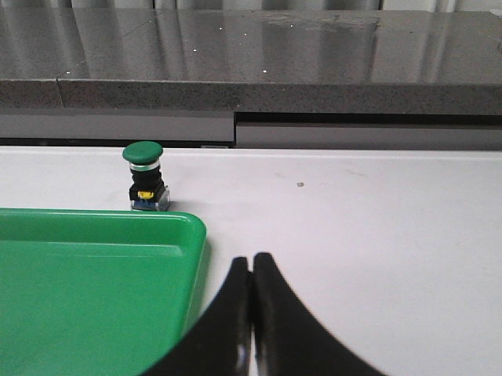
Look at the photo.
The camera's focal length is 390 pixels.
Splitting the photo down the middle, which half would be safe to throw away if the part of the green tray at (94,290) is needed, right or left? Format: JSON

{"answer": "right"}

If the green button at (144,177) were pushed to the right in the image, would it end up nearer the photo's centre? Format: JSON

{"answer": "yes"}

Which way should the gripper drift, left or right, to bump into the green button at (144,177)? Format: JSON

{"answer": "left"}

